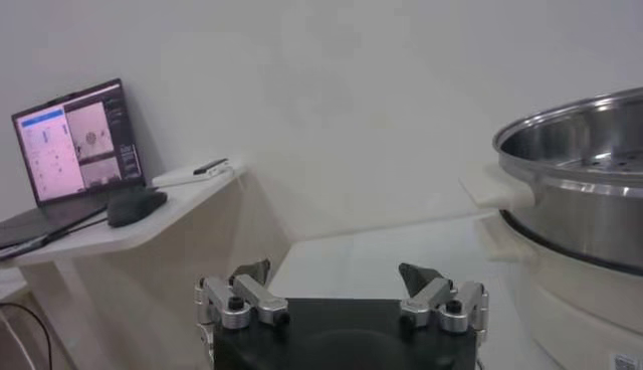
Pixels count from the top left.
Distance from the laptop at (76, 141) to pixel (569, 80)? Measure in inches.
approx 40.7 inches
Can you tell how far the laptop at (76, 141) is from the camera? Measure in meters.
Approximately 0.779 meters.
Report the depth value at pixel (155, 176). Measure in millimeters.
Somewhere near 797 millimeters.
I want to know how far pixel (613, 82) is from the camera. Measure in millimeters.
540 millimeters.
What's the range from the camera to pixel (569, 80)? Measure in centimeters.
I'd estimate 56.0 centimeters.
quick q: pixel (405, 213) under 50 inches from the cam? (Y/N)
Y
